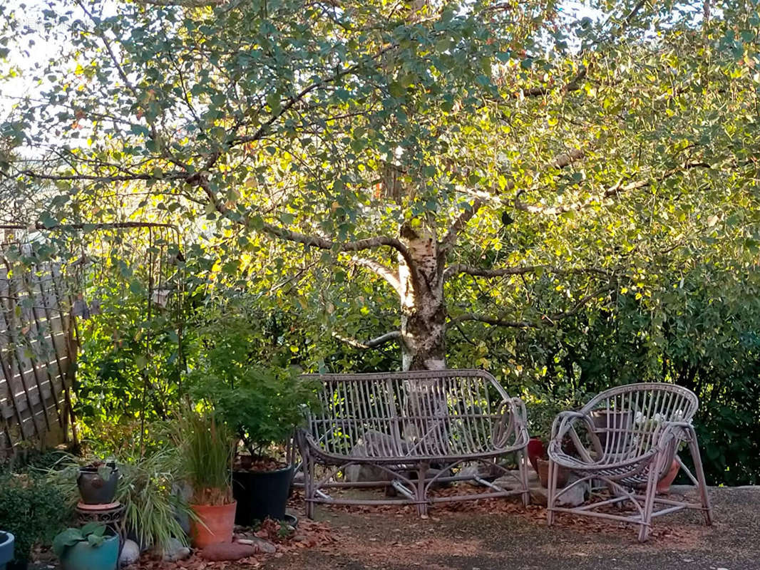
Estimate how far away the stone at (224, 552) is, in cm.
404.7
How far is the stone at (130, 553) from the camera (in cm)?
384.4
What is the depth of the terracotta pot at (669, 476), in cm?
545.3
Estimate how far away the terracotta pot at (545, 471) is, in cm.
539.1
